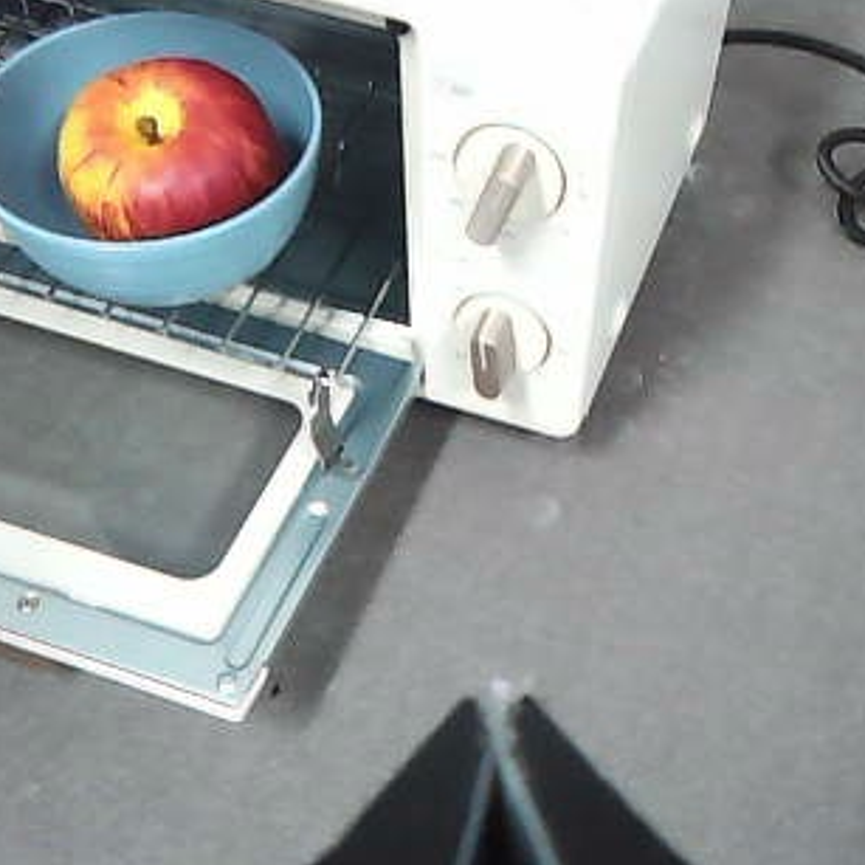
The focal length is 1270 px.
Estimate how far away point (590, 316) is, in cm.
44.7
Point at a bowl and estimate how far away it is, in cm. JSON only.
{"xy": [12, 119], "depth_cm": 45.3}
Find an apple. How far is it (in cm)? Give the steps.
Position in the image: (170, 142)
Edges: (69, 193), (258, 99)
Size in pixels = sqrt((258 - 69)^2 + (193 - 99)^2) = 211 px
Actual size ≈ 7.0 cm
Depth = focal length * actual size / size in pixels = 1270 * 7.0 / 211 = 42.1 cm
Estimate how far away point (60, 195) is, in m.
0.461
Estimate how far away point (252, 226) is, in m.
0.415
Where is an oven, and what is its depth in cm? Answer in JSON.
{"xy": [100, 486], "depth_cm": 51.3}
